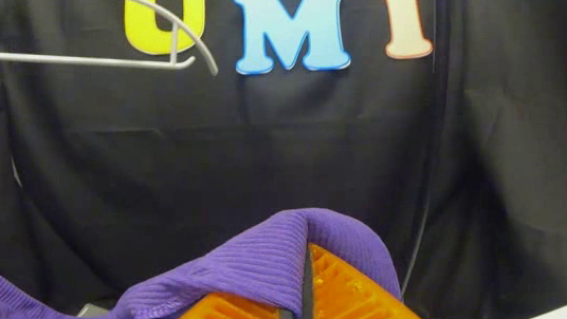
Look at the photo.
* **farther of the garment at column 252, row 261 and the spot at column 460, row 51:** the spot at column 460, row 51
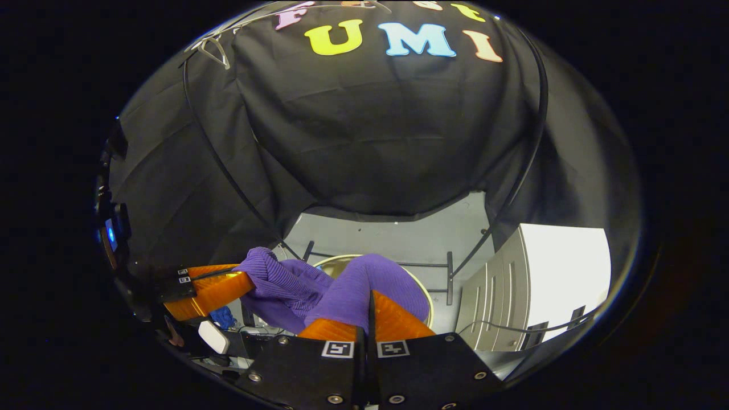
* **farther of the spot at column 432, row 247 and the spot at column 482, row 101:** the spot at column 432, row 247
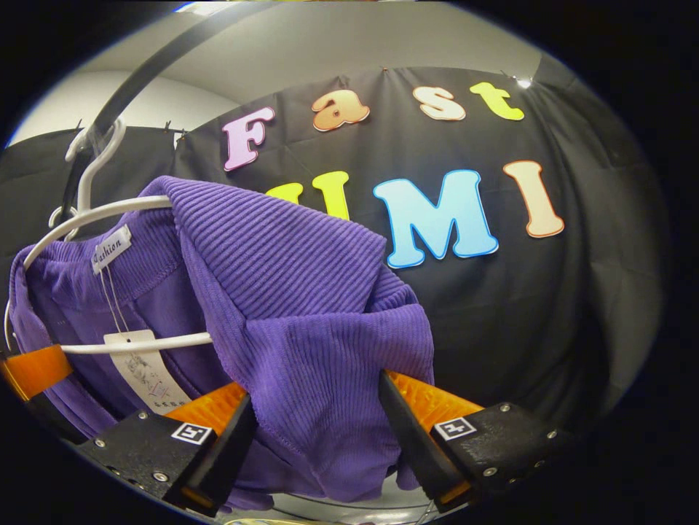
* **farther of the spot at column 488, row 361 and the spot at column 280, row 420:** the spot at column 488, row 361
